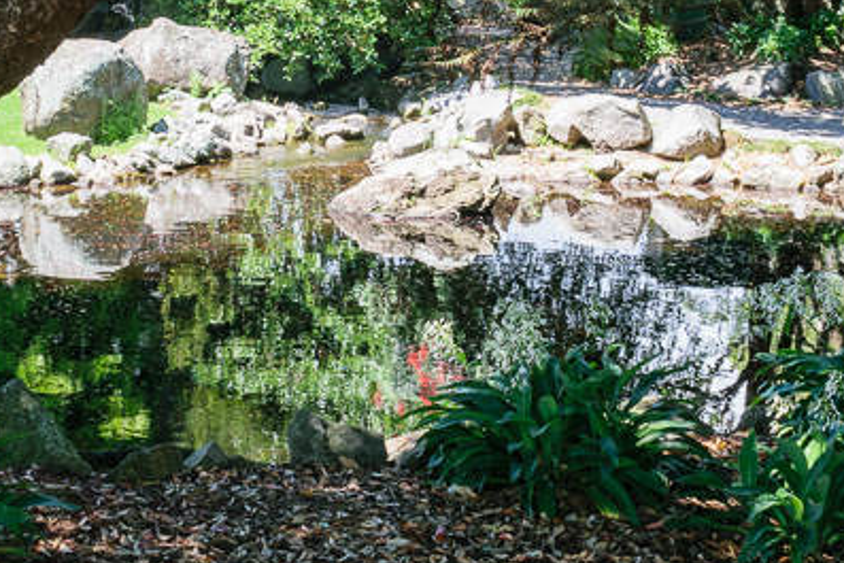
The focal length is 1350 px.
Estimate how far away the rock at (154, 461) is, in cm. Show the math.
Endpoints: (110, 473), (186, 458)
Physical span ≈ 30.5 cm
Span in pixels = √((186 - 110)² + (473 - 458)²) = 77 px
Distance from the camera = focal length · physical span / span in pixels = 1350 · 30.5 / 77 = 534.7 cm
